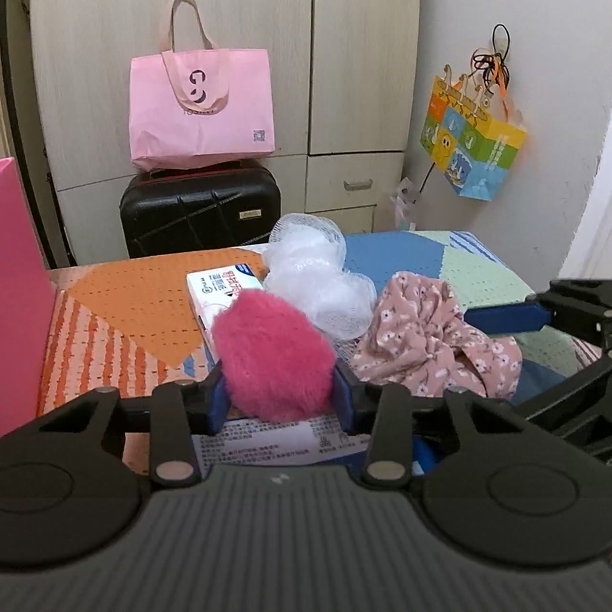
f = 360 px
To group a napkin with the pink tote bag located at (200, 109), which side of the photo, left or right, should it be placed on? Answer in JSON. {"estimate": "left"}
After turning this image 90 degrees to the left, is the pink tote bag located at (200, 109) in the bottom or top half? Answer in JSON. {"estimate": "bottom"}
